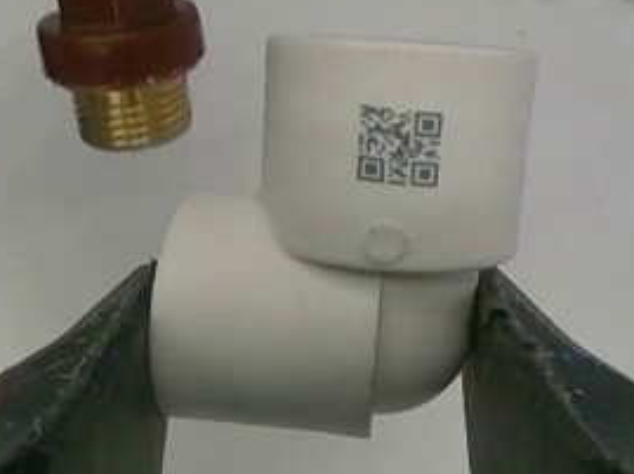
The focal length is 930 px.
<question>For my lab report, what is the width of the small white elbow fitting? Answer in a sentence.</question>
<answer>It's about 1.8 in across.</answer>
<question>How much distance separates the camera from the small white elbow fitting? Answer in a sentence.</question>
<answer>Its depth is about 4.7 in.</answer>
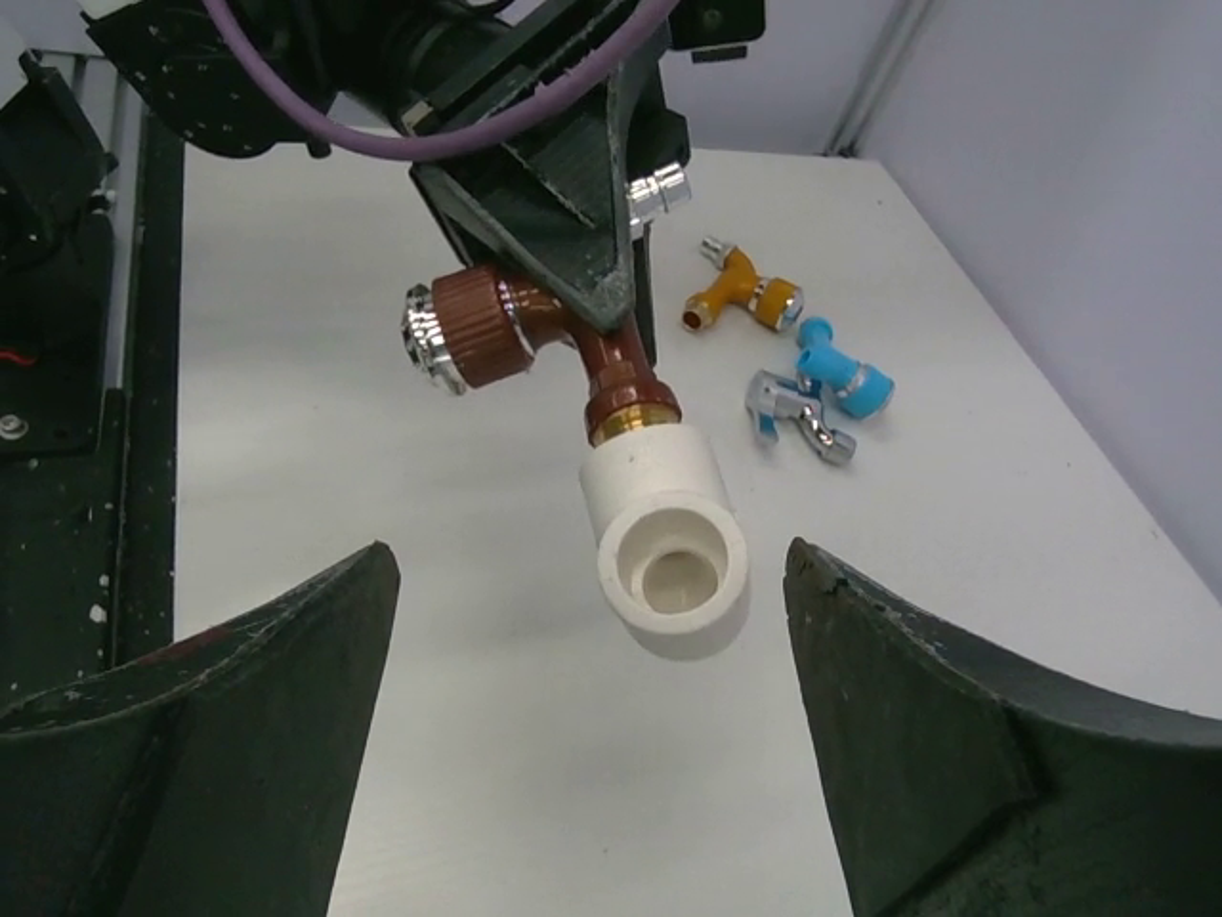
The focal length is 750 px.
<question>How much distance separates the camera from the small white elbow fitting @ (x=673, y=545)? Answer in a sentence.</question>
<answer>Its depth is about 7.0 in.</answer>
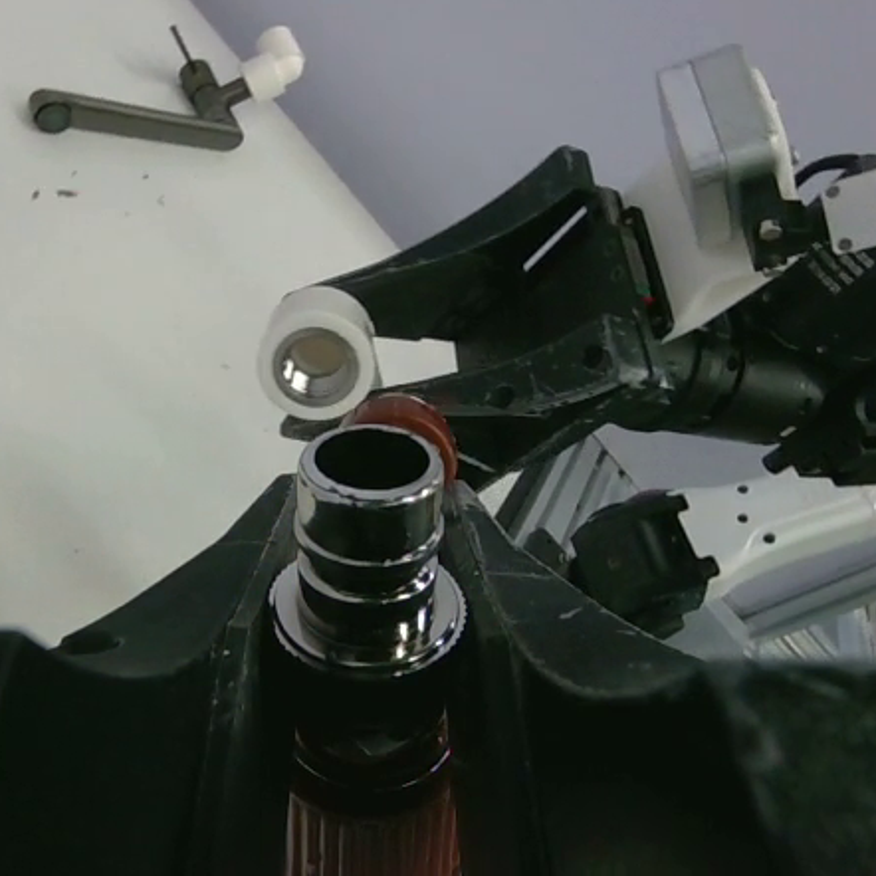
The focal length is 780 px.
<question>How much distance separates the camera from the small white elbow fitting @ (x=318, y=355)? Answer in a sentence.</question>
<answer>Its depth is about 10.0 in.</answer>
